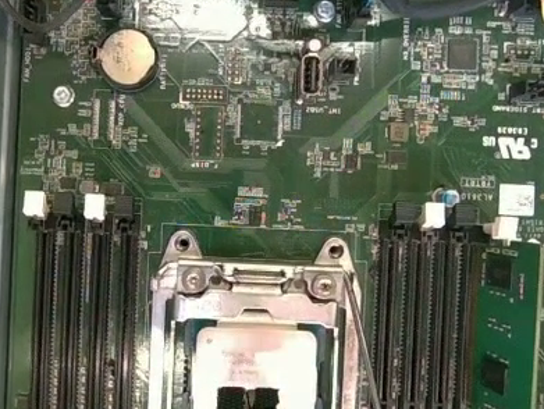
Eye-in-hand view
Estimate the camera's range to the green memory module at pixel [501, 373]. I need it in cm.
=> I'd say 18.9 cm.
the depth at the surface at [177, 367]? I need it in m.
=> About 0.198 m.
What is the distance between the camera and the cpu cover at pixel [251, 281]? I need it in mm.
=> The camera is 197 mm from the cpu cover at pixel [251, 281].
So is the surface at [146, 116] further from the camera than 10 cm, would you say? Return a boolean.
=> true
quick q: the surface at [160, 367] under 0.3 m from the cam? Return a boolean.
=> true
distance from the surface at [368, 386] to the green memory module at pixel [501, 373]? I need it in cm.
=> It comes to 4.5 cm.
